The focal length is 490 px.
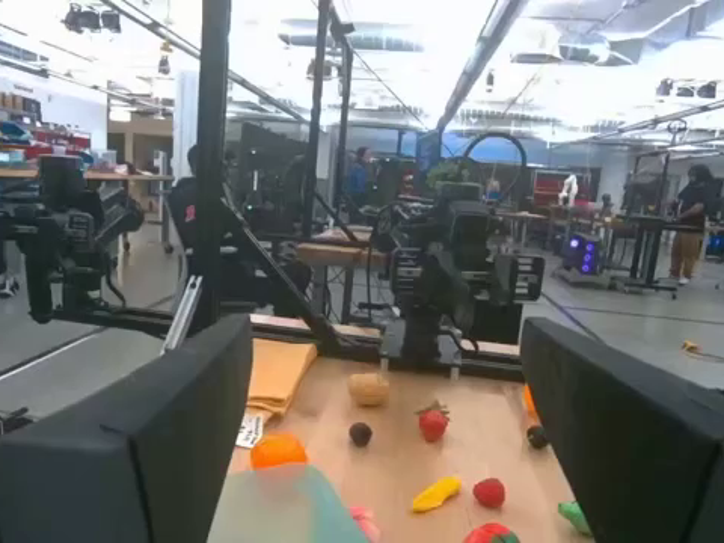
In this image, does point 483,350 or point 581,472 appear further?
point 483,350

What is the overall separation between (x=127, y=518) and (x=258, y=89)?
5151 millimetres

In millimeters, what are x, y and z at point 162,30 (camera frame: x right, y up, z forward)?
(-2022, 2431, 4768)

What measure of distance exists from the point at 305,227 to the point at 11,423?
71.28 inches

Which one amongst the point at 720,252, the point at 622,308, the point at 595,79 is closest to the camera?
the point at 622,308

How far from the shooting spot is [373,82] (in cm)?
508.8

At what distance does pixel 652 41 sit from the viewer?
482.3 cm

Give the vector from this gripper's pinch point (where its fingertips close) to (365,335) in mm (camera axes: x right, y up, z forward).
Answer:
(0, -93, 739)

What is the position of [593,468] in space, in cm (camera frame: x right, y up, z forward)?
(3.9, -3.3, 8.4)

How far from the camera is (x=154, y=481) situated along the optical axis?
0.065 m

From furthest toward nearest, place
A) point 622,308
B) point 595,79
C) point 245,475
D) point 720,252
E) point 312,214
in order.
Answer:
point 720,252 > point 595,79 > point 622,308 > point 312,214 > point 245,475

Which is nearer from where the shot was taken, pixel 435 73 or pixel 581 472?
pixel 581 472

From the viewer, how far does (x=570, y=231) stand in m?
5.498

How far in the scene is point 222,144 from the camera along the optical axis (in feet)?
2.441

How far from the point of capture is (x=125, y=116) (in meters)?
5.177

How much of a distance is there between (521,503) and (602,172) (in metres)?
5.775

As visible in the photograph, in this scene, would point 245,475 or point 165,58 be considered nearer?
point 245,475

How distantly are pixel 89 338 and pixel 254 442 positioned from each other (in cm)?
297.6

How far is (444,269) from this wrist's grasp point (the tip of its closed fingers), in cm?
47.0

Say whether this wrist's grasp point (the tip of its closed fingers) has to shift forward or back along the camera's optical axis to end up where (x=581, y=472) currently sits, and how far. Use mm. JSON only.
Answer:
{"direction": "back", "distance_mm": 23}

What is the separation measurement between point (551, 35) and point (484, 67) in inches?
27.85

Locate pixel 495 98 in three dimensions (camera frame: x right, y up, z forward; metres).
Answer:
(1.421, 1.849, 5.249)

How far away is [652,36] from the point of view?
4791 mm

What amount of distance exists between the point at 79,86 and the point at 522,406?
5.816 meters

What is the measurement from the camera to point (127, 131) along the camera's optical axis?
5.089 m

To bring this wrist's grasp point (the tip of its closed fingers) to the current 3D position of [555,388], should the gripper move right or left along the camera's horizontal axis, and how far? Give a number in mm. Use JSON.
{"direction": "right", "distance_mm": 31}

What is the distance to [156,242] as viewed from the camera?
5.271 m
